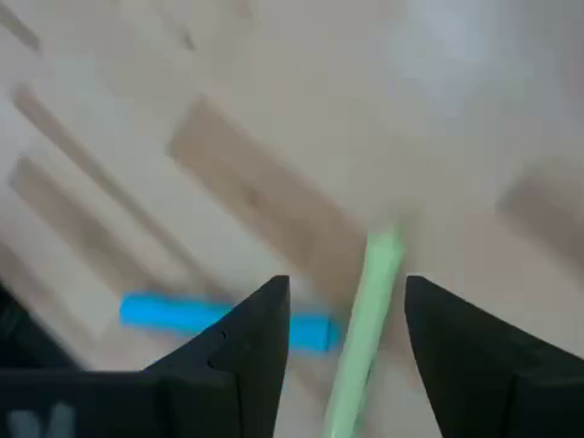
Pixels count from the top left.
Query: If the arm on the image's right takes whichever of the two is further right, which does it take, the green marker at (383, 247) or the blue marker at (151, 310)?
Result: the green marker
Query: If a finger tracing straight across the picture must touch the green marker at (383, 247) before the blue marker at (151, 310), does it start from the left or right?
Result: right
